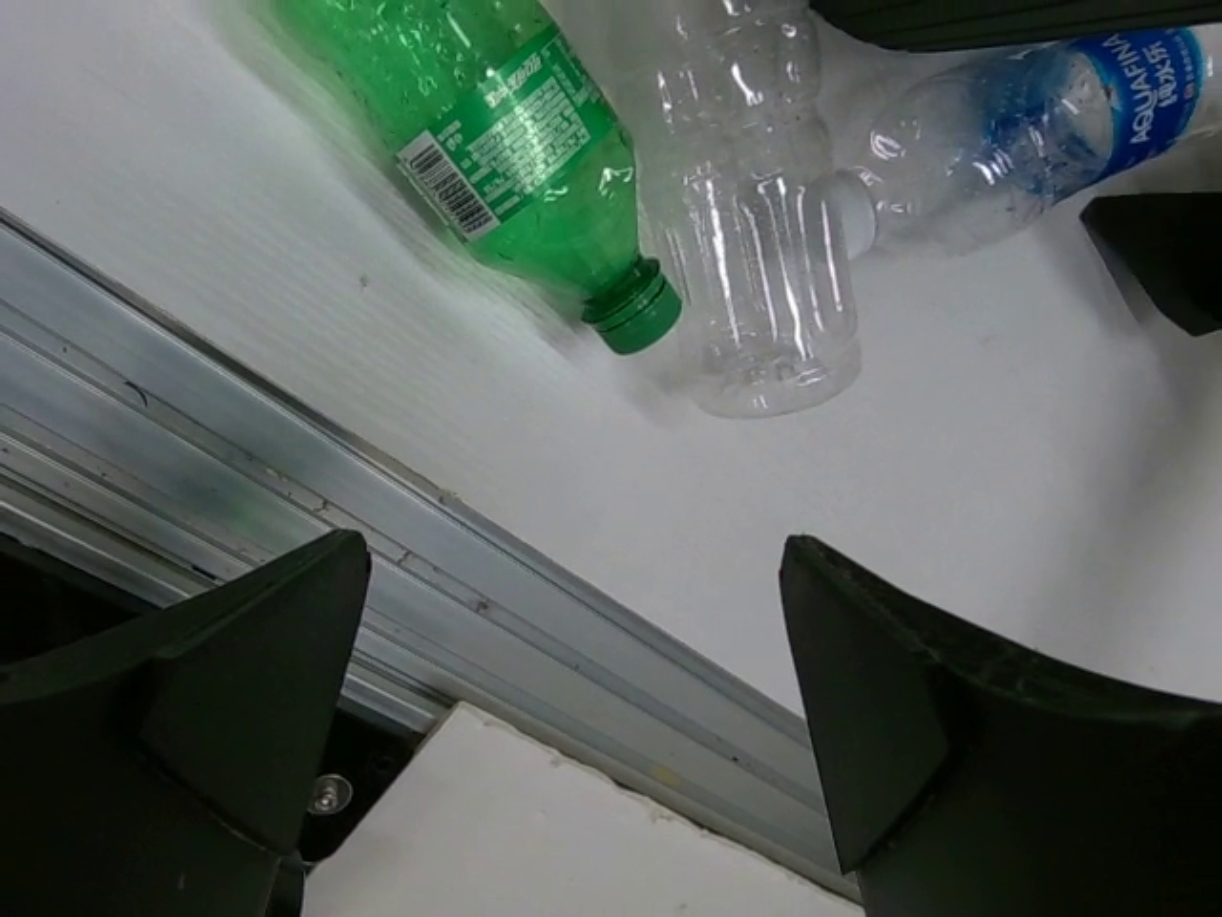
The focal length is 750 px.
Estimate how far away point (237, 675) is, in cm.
9.7
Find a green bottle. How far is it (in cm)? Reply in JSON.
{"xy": [472, 90], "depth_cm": 19.5}
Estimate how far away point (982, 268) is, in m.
0.337
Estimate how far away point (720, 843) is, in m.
0.401
